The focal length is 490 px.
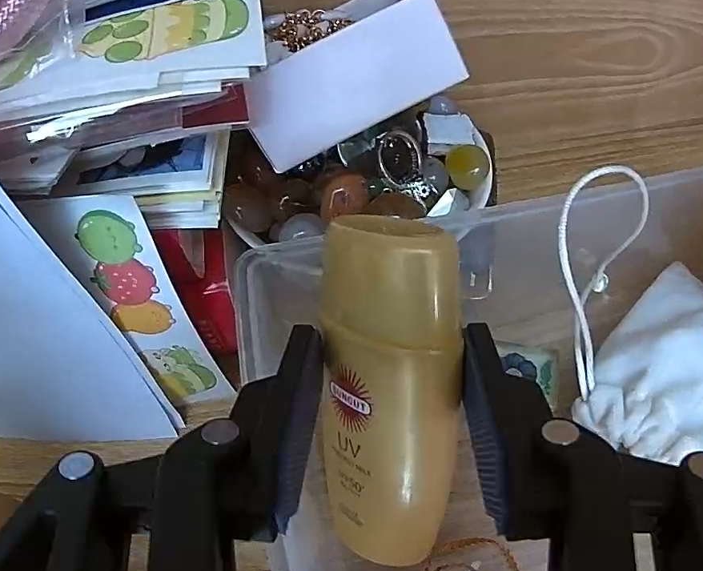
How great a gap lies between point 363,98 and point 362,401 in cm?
9.2

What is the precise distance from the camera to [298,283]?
5.91 inches

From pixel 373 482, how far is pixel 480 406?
0.05 meters

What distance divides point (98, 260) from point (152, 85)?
5.3cm

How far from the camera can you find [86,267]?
0.400ft

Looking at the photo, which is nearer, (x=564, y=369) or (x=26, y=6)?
(x=26, y=6)

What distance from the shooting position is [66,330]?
12.9 centimetres

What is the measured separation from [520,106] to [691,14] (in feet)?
0.43

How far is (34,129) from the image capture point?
89 millimetres

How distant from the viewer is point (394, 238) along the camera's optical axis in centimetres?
10.8

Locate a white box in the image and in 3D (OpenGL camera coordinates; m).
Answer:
[363, 82], at (0.003, 0.063, -0.144)

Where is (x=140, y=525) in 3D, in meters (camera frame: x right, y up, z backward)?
(-0.039, -0.045, -0.076)

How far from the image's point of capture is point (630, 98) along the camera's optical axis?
254 millimetres

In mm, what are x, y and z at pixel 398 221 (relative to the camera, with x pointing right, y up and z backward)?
(11, 16, -119)

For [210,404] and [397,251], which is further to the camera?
[210,404]

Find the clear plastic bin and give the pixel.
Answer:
(264, 304)

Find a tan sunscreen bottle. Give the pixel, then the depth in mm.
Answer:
[388, 304], 109 mm

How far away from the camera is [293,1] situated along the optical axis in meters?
0.18

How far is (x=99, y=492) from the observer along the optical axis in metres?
0.07

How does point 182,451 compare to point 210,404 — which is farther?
point 210,404
